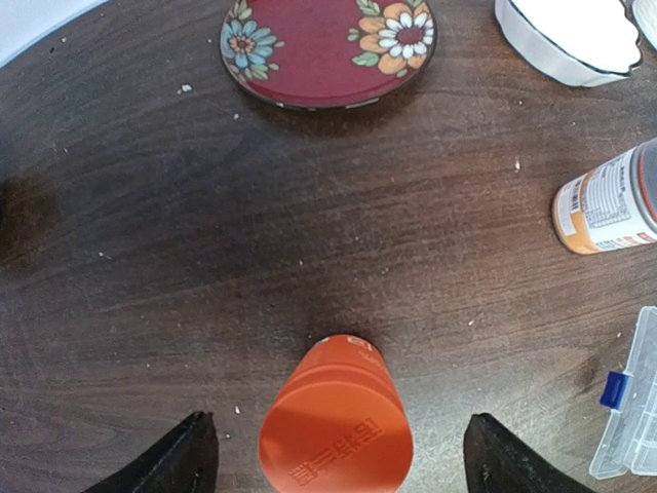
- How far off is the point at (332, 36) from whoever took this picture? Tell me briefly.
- 221 mm, roughly.
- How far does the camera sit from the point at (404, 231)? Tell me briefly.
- Close to 212 mm.
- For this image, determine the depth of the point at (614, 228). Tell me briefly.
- Estimated at 148 mm.
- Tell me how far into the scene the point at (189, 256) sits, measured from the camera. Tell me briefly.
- About 216 mm.
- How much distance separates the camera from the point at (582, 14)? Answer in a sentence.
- That's 191 mm.
